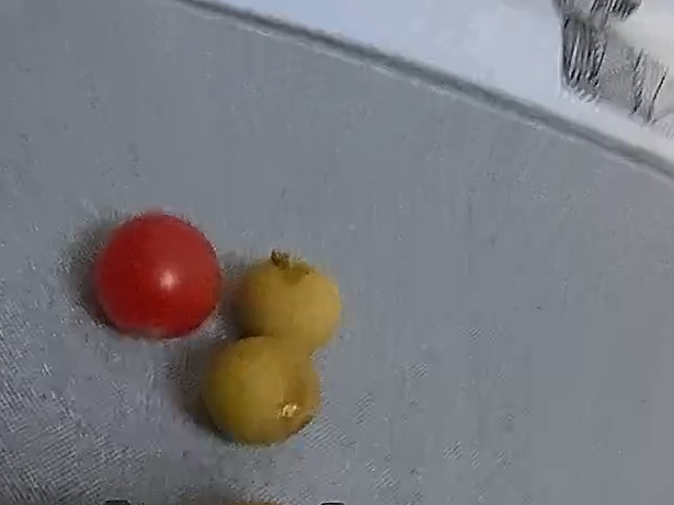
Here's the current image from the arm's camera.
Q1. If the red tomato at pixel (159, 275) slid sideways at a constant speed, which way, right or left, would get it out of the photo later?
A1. right

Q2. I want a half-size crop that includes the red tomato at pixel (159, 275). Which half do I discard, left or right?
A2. right

